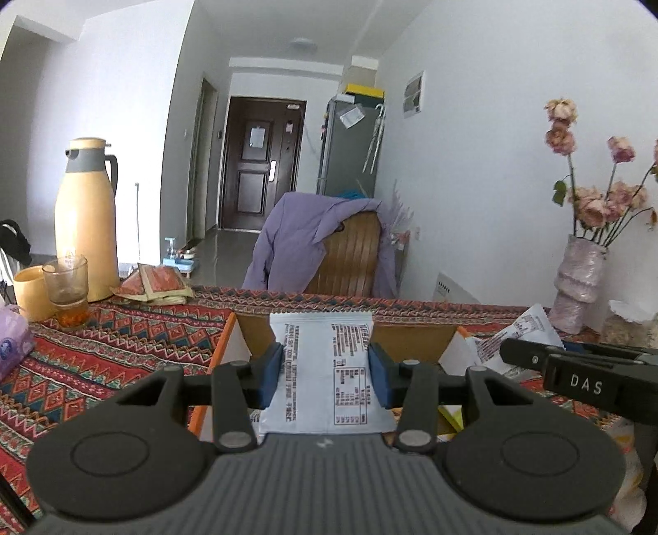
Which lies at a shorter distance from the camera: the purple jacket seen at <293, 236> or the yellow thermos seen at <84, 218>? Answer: the yellow thermos
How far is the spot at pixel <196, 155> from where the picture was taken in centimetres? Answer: 327.4 centimetres
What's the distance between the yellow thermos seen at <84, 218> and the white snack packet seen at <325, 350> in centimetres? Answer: 54.3 centimetres
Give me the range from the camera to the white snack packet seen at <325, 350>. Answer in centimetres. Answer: 13.6 centimetres
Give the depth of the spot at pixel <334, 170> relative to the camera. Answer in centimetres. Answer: 294.2 centimetres
